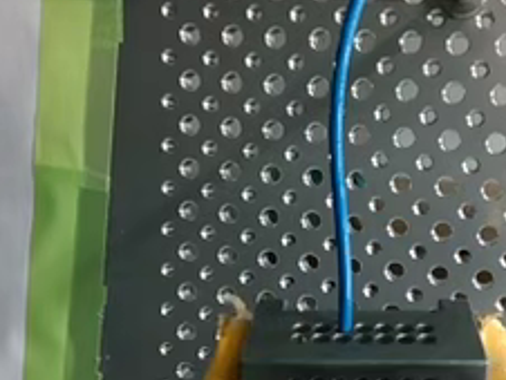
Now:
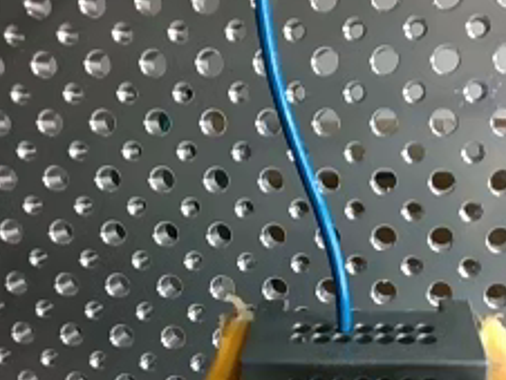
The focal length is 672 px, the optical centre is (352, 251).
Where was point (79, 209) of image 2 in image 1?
[283, 284]
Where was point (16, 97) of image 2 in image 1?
[245, 195]
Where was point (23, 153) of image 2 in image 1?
[244, 238]
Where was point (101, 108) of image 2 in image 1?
[311, 210]
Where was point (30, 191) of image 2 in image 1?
[246, 267]
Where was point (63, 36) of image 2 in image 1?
[288, 154]
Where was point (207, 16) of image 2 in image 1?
[403, 149]
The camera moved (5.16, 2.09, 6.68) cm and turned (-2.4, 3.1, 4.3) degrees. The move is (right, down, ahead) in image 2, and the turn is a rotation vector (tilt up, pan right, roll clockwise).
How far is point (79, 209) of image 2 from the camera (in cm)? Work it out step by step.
Match in image 1: (283, 284)
Lens distortion: small
With the camera's turn undone = (283, 284) rotated by (2.4, -3.1, -4.3) degrees = (248, 262)
Parallax in x = 248 - 79 = 169 px
Pixels from centre = 248 - 352 = -104 px
Depth = (focal length · move right - pixels from centre · move ahead) / parallax = (672 · 5.16 - (-104) · 6.68) / 169 = (3467.52 - (-694.72)) / 169 = 4162.24 / 169 = 24.6 cm
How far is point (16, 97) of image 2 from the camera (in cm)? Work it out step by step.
Match in image 1: (245, 195)
Lens distortion: small
With the camera's turn undone = (245, 195) rotated by (2.4, -3.1, -4.3) degrees = (202, 176)
Parallax in x = 202 - 16 = 186 px
Pixels from centre = 202 - 352 = -150 px
Depth = (focal length · move right - pixels from centre · move ahead) / parallax = (672 · 5.16 - (-150) · 6.68) / 186 = (3467.52 - (-1002)) / 186 = 4469.52 / 186 = 24.0 cm
